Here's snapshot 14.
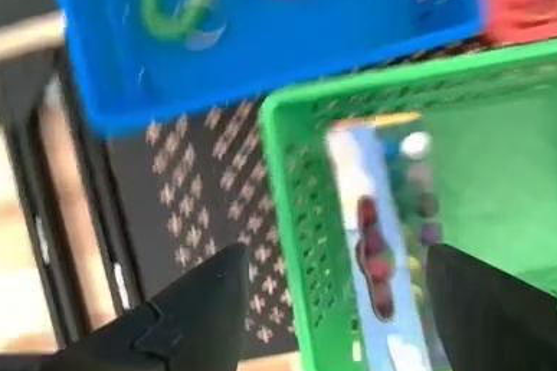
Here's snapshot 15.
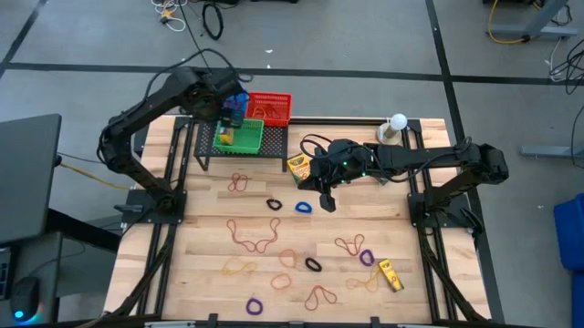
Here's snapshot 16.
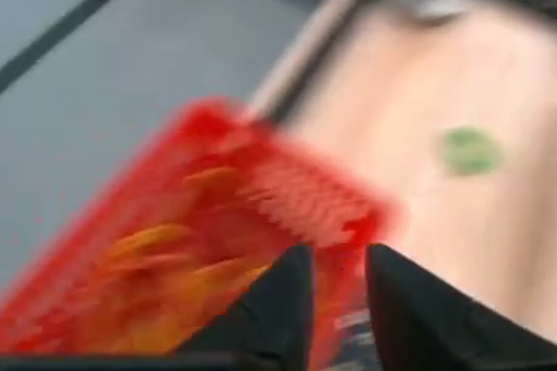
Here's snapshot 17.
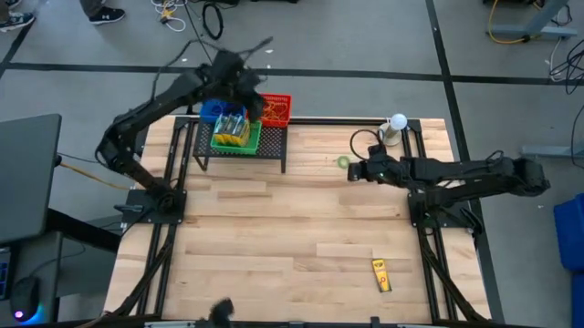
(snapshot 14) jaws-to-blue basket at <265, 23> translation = Left: 0.027 metres, up: 0.053 metres, forward: 0.142 metres
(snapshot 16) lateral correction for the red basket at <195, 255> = Left
